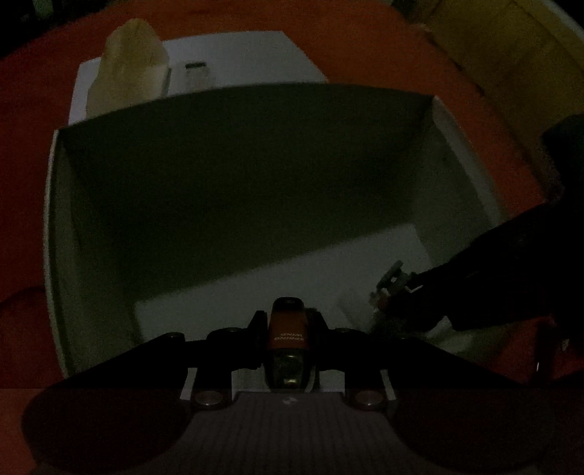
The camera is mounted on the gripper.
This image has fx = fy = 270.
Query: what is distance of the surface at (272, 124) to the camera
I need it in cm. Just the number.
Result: 18.6
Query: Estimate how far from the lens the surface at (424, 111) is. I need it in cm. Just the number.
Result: 22.8
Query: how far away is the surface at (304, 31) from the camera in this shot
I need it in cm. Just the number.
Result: 43.4
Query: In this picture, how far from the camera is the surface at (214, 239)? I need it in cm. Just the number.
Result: 24.3
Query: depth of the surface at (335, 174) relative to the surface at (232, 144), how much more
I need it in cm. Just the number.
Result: 8.4
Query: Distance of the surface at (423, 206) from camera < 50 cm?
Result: Yes
